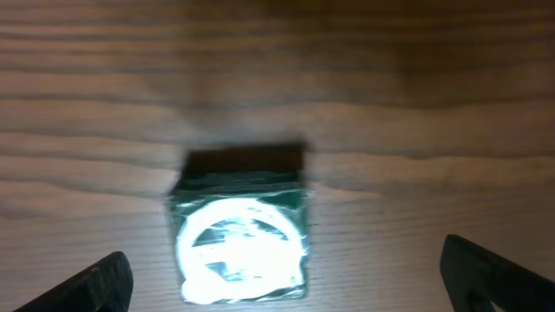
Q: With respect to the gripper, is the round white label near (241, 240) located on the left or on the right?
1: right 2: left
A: 2
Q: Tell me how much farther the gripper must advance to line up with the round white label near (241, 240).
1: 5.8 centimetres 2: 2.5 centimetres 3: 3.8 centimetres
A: 3
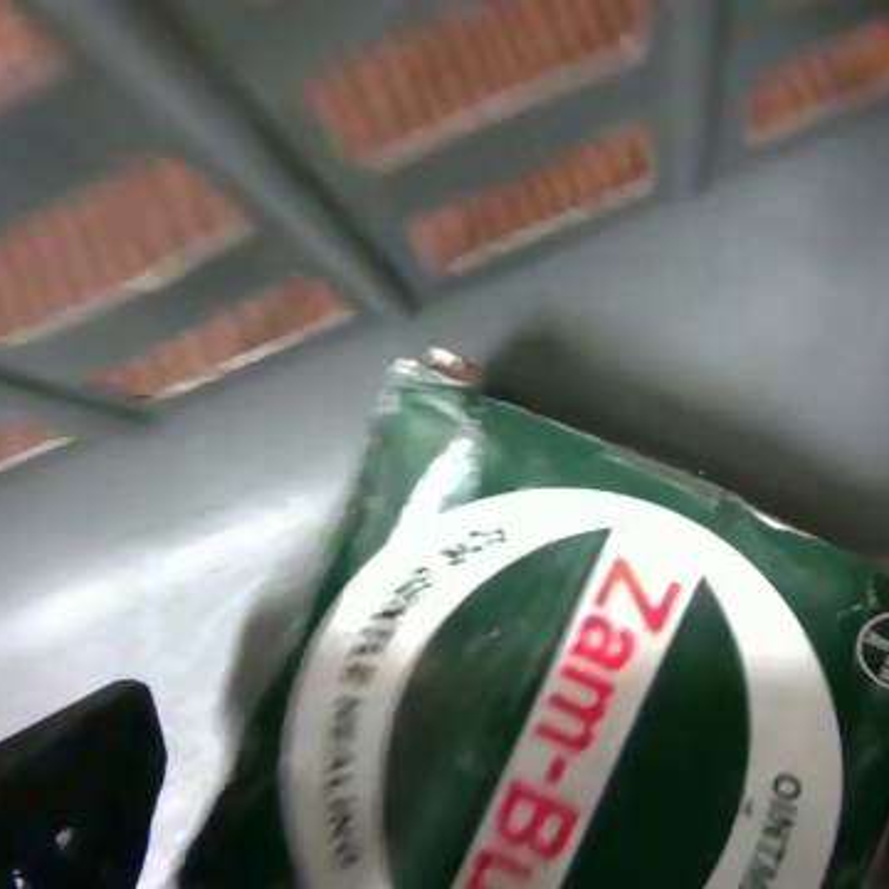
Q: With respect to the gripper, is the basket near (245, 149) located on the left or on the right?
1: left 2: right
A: 1
